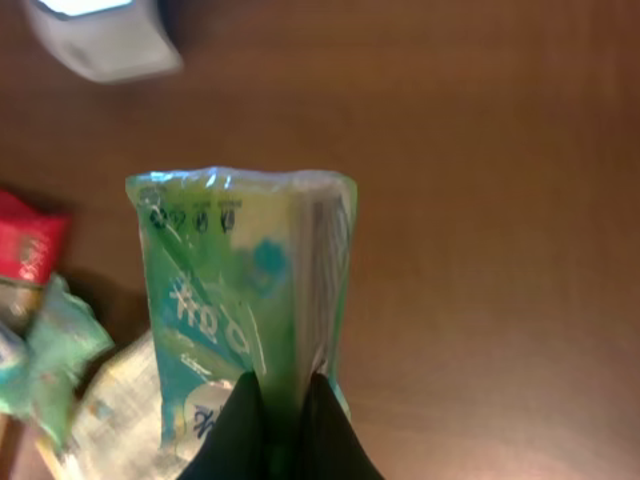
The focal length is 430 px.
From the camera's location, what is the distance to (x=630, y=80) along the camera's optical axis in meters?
0.33

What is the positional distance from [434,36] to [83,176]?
1.053 feet

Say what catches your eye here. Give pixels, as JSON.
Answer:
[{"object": "green tissue pack", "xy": [246, 307]}]

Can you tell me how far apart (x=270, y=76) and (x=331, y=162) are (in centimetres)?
8.9

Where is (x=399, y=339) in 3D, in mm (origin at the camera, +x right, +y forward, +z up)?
(61, 346, -78)

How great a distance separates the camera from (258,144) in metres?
0.36

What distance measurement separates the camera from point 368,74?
1.150 ft

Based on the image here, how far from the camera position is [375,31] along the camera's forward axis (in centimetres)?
35.0

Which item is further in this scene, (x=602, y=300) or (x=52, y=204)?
(x=52, y=204)

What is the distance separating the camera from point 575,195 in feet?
1.10

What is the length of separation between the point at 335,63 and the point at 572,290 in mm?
251

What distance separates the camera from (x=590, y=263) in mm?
334

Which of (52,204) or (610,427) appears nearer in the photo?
(610,427)

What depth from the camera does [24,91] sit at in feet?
1.25

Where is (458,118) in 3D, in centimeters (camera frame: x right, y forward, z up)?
(10.6, 34.4, 9.4)

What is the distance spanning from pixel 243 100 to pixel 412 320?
22.7 centimetres

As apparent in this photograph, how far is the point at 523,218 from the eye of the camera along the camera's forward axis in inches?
13.32

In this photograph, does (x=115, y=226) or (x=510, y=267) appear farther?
(x=115, y=226)
